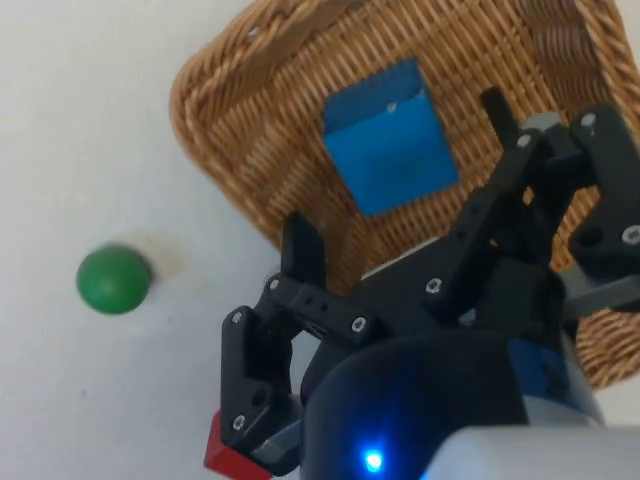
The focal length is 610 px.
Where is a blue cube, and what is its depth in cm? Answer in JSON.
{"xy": [389, 136], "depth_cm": 27.3}
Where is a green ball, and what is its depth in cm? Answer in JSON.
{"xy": [115, 279], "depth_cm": 37.3}
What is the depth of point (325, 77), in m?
0.315
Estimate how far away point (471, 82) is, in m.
0.317
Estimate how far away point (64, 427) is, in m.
0.513
